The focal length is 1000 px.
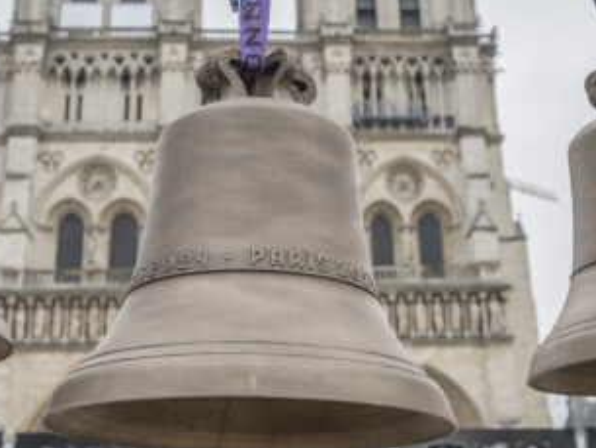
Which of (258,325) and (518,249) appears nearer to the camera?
(258,325)

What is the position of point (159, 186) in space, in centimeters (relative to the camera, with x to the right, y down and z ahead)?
(-31, -9, 225)

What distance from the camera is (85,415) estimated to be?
208 cm

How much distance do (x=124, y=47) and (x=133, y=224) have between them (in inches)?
231

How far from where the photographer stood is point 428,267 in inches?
1208

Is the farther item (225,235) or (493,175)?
(493,175)

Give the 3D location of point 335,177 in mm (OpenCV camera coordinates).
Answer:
(81, -105, 2206)

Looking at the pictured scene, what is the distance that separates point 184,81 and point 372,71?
621cm

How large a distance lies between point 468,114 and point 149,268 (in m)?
30.6

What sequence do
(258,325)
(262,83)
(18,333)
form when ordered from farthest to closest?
1. (18,333)
2. (262,83)
3. (258,325)

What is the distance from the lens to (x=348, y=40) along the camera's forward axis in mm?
32410

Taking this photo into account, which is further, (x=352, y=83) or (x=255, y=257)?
(x=352, y=83)

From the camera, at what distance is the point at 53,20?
32.6 metres

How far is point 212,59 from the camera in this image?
7.49 ft

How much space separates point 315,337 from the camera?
1882 mm

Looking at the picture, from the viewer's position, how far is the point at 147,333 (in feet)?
6.26

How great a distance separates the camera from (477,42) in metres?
32.9

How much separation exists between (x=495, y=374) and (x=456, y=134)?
25.4 feet

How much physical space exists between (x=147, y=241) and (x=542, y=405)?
95.4ft

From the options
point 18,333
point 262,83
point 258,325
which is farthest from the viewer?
point 18,333

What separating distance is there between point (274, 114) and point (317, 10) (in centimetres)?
3186

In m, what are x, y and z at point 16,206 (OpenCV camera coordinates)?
(-8.39, -0.54, 29.62)

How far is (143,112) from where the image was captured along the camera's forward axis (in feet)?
104
